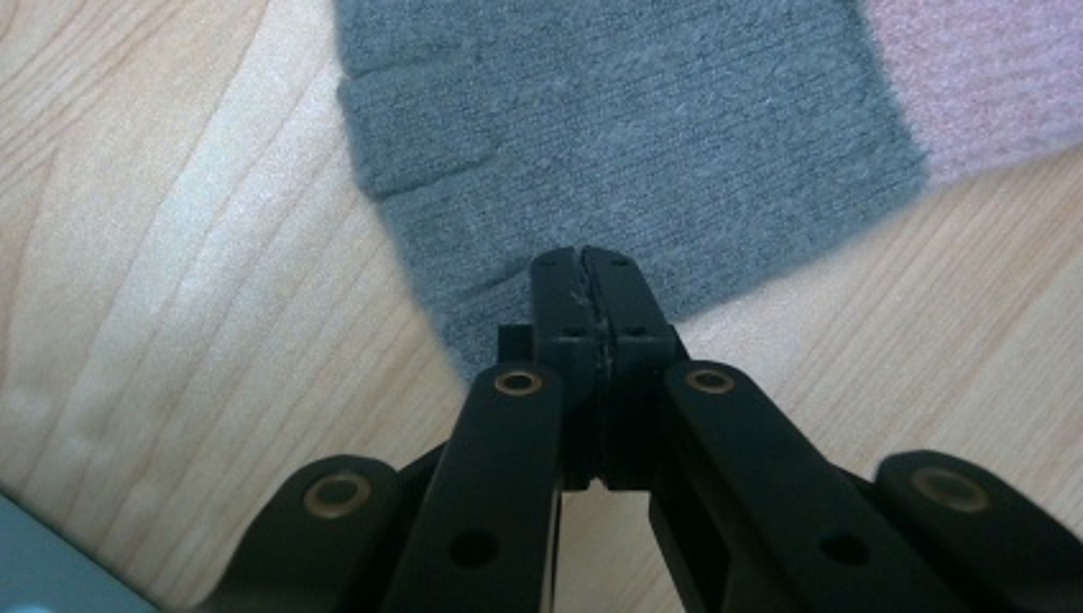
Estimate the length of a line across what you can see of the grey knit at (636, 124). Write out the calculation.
True size ≈ 11.0 cm
Endpoints: (371, 198), (875, 58)
Apparent size = √((875 - 371)² + (198 - 58)²) = 523 px
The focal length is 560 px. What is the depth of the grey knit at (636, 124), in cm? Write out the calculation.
Distance from the camera = focal length · true size / apparent size = 560 · 11.0 / 523 = 11.8 cm
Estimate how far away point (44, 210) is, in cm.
10.9
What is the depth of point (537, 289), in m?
0.09
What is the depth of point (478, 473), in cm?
6.0
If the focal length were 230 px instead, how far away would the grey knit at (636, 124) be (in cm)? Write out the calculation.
Distance from the camera = focal length · true size / apparent size = 230 · 11.0 / 523 = 4.8 cm
